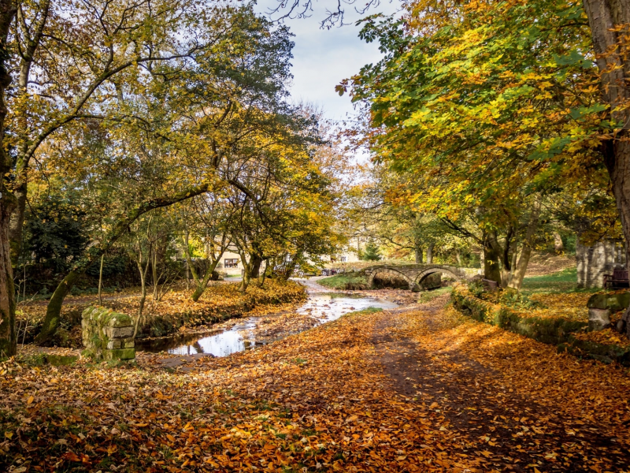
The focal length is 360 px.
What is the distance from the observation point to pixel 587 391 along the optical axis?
5.45 meters

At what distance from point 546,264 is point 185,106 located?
1283 inches

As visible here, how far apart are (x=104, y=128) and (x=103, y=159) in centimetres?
188

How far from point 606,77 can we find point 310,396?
6.73 meters

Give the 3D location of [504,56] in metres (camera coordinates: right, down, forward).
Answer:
(3.37, -3.21, 6.37)

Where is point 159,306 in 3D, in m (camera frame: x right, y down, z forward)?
(-6.53, 2.93, 15.02)

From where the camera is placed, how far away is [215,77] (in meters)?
11.0

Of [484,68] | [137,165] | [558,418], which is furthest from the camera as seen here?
[137,165]

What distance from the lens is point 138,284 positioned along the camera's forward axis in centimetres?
2223

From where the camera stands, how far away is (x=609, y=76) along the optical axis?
17.0 feet

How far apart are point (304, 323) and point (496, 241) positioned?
8.71 meters

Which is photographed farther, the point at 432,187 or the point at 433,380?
the point at 432,187

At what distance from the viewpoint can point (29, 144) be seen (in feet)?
25.7

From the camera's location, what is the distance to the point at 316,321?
16641 millimetres

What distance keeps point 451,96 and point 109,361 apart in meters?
8.75

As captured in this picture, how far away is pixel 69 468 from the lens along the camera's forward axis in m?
2.73

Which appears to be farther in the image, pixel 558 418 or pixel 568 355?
pixel 568 355

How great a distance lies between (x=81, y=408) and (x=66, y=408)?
0.54 ft

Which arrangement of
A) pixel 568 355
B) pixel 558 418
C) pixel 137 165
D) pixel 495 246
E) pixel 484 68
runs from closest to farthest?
pixel 558 418
pixel 484 68
pixel 568 355
pixel 137 165
pixel 495 246

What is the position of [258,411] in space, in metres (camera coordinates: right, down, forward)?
(-0.81, 2.50, 5.12)

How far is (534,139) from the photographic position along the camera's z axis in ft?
19.1

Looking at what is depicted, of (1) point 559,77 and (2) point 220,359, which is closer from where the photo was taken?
(1) point 559,77

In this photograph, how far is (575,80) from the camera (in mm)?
6152
